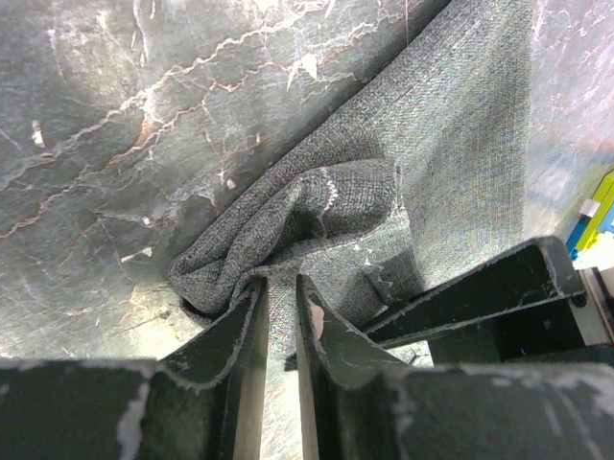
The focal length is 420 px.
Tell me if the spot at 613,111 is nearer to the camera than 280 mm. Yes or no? no
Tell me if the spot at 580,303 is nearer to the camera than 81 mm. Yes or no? no
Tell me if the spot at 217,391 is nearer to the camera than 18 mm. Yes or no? no
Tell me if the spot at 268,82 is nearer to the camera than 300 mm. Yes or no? yes
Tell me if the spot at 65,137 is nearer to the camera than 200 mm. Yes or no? yes
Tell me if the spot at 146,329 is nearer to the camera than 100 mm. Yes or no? no
